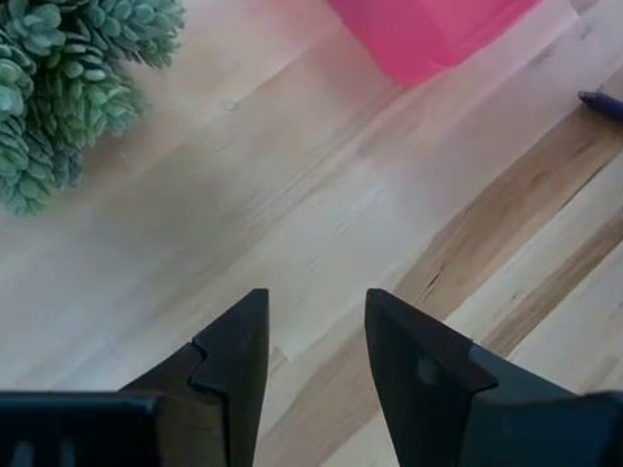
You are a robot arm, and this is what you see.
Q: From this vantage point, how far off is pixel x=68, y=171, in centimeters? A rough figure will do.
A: 17 cm
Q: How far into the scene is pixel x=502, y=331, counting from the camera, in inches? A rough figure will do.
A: 11 in
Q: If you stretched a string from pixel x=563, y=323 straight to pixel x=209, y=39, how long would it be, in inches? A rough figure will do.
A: 11 in
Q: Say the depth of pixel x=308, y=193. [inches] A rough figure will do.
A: 10 in
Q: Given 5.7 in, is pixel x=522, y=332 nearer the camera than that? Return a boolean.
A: False
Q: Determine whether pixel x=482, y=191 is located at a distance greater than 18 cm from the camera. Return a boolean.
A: True
